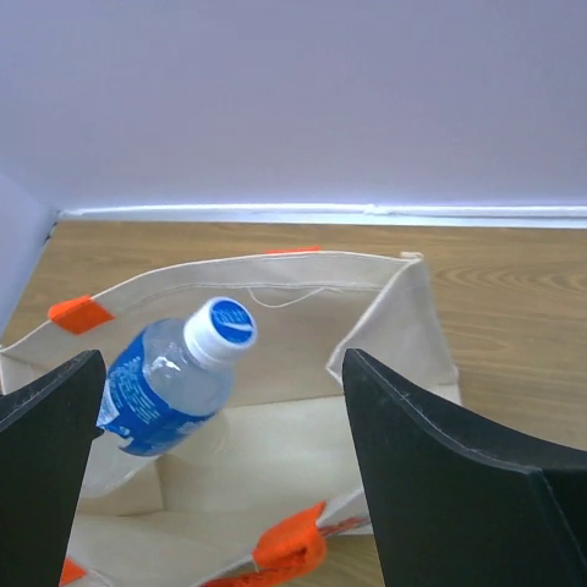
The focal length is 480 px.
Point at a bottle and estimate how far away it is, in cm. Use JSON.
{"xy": [168, 384], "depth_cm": 24.3}
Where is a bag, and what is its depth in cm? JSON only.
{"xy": [263, 483], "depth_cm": 50.2}
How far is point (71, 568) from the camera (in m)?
0.30
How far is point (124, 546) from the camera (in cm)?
34.6
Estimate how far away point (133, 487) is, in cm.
48.3
